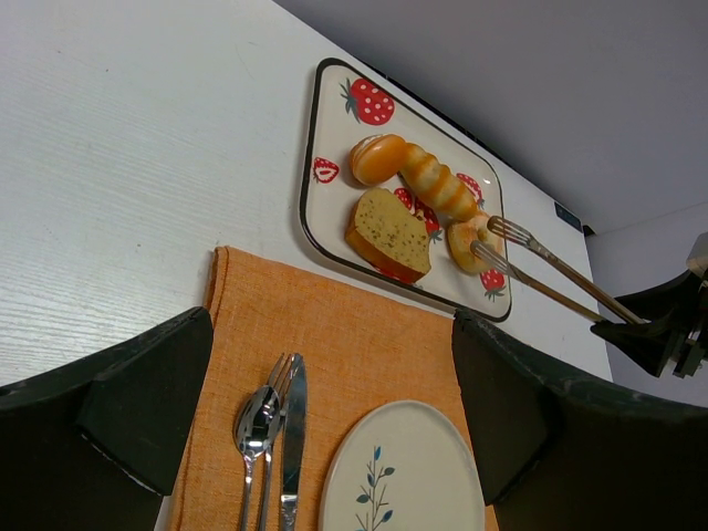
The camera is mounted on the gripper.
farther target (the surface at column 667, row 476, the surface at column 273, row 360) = surface at column 273, row 360
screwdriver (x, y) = not visible
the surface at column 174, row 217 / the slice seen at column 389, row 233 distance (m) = 0.222
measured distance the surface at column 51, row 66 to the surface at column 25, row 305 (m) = 0.183
